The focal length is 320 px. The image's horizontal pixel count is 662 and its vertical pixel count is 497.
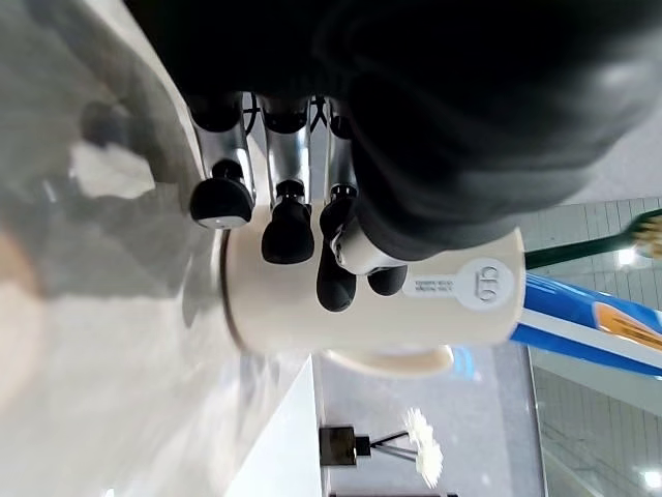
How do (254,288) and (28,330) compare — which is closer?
(28,330)

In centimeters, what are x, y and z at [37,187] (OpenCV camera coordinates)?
(-6.2, -1.6, 6.7)

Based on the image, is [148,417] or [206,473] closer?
[148,417]

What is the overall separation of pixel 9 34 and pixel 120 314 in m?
0.064

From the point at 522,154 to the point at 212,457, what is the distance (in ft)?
0.497

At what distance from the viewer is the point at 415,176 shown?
2.30 inches

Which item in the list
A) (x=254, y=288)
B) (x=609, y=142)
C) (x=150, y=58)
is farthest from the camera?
(x=254, y=288)

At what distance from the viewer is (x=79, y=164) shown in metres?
0.077

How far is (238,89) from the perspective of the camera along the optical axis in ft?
0.260

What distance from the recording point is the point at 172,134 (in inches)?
4.63

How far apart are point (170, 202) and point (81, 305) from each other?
1.93 inches

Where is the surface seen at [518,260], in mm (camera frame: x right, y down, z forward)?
(81, -3, 144)

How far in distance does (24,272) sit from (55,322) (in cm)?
1.2

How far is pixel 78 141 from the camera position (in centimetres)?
7.8

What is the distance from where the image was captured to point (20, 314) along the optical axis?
0.062m

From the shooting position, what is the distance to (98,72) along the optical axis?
0.085 m

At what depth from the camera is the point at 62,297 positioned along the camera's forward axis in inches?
2.81
